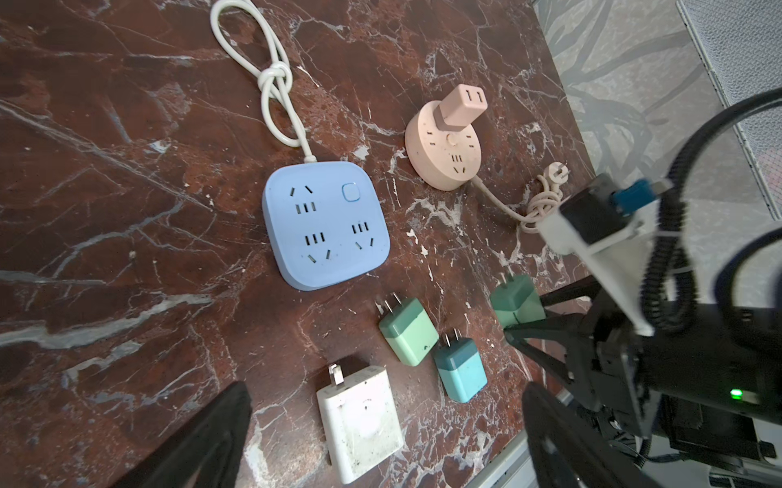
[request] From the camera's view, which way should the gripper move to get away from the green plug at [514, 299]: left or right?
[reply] left
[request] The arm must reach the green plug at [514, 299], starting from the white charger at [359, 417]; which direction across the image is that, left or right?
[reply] right
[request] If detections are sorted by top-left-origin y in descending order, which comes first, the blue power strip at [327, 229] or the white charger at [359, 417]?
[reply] the white charger
